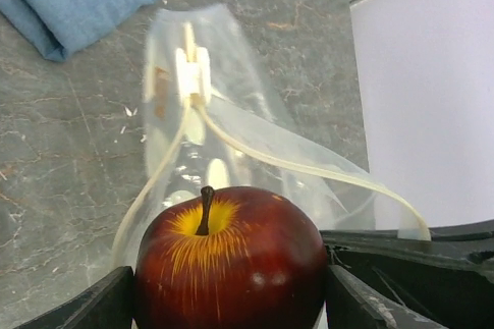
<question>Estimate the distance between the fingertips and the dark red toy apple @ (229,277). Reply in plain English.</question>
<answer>The distance separating the dark red toy apple @ (229,277) from the fingertips is 3.3 centimeters.</answer>
